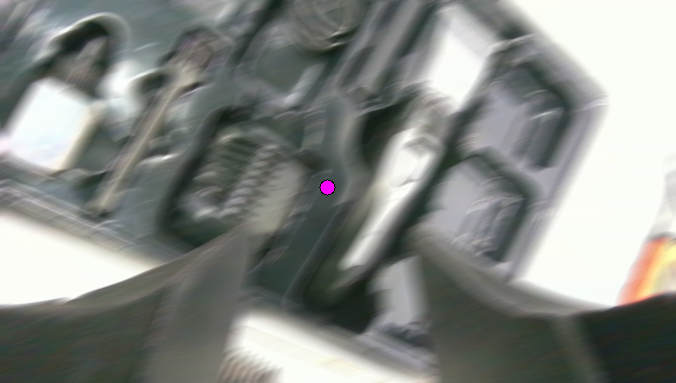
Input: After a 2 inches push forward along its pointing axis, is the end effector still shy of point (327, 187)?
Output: No.
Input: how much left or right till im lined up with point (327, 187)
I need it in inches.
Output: Left 0.1 inches.
